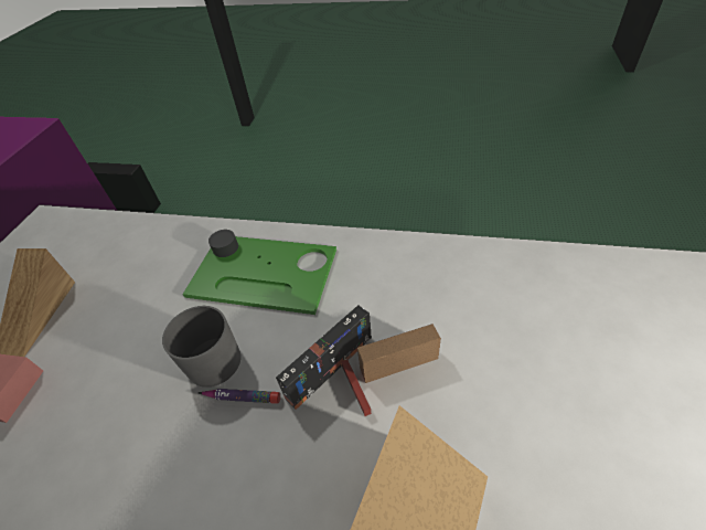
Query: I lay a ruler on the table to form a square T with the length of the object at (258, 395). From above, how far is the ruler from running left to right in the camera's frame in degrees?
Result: 80 deg.
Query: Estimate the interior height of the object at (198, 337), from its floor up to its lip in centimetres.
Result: 6.9 centimeters.
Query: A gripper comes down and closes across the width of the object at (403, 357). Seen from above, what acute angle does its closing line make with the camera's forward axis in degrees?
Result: 18 deg.
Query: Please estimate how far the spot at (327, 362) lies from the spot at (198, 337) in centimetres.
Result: 18.7 centimeters.
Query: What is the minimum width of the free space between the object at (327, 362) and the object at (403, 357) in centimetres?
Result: 1.9 centimeters.
